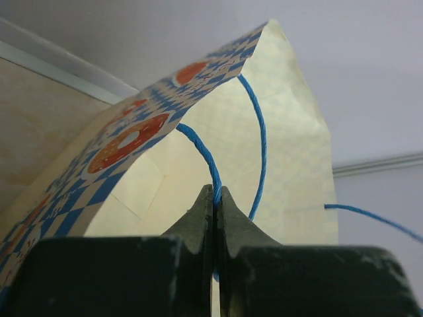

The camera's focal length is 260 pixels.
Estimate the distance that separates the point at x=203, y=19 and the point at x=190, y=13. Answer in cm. That's roughly 1.7 cm.
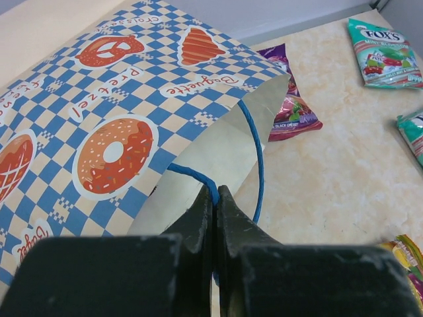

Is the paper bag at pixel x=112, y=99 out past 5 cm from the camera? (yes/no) Yes
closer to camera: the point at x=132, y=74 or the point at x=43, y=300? That would be the point at x=43, y=300.
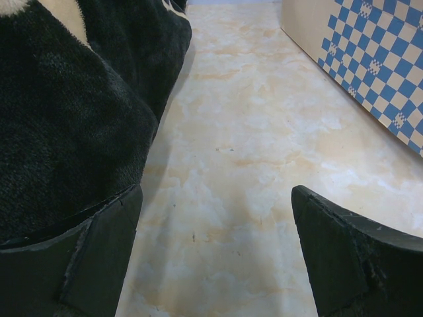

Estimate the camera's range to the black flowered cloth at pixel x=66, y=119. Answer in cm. The camera is 13.5 cm from the black flowered cloth at pixel x=66, y=119.
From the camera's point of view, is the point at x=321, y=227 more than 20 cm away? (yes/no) No
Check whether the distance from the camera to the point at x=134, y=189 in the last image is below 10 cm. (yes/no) No
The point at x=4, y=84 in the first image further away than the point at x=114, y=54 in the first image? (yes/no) No
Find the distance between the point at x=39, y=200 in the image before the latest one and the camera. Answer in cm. Estimated at 11.3 cm.
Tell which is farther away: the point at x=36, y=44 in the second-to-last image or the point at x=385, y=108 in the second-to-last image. The point at x=385, y=108 in the second-to-last image sits farther back.
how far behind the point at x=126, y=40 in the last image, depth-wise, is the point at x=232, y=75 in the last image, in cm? 12.2 cm behind.
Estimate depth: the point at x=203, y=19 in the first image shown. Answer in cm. I'd estimate 29.5 cm.
